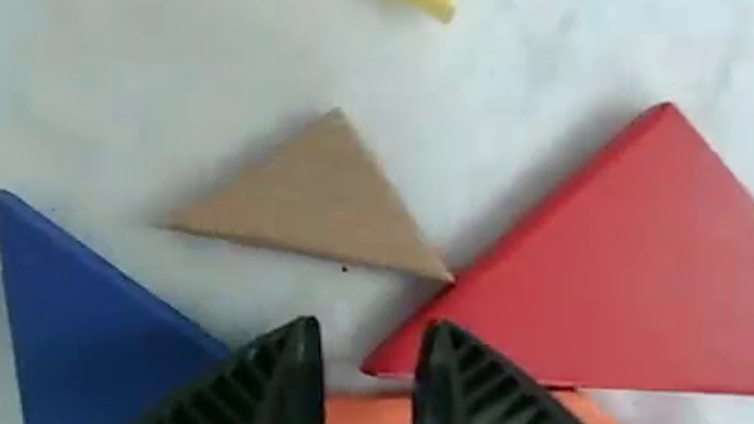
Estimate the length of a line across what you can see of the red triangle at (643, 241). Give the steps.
Physical size ≈ 5.0 cm
Edge pixels: (637, 389), (649, 109)
Size in pixels = sqrt((649 - 637)^2 + (389 - 109)^2) = 280 px
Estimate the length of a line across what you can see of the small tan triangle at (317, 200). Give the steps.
Physical size ≈ 2.6 cm
Edge pixels: (306, 254), (336, 110)
Size in pixels = sqrt((336 - 306)^2 + (254 - 110)^2) = 147 px
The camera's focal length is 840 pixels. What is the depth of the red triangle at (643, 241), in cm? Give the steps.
Depth = focal length * physical size / size in pixels = 840 * 5.0 / 280 = 15.0 cm
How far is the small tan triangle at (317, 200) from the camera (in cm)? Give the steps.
Depth = focal length * physical size / size in pixels = 840 * 2.6 / 147 = 14.9 cm
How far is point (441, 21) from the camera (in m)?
0.153
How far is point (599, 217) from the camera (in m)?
0.150
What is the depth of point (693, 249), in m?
0.151
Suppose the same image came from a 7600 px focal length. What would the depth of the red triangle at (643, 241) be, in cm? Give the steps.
Depth = focal length * physical size / size in pixels = 7600 * 5.0 / 280 = 135.7 cm
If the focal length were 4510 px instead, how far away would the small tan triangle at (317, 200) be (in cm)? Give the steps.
Depth = focal length * physical size / size in pixels = 4510 * 2.6 / 147 = 79.8 cm
